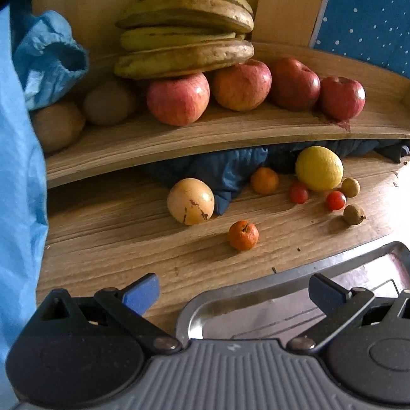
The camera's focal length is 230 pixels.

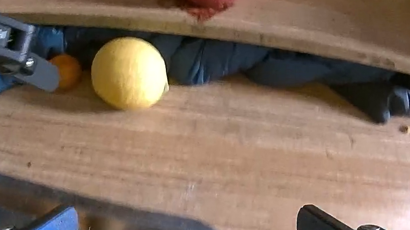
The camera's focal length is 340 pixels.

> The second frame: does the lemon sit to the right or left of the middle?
left
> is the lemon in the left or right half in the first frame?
right
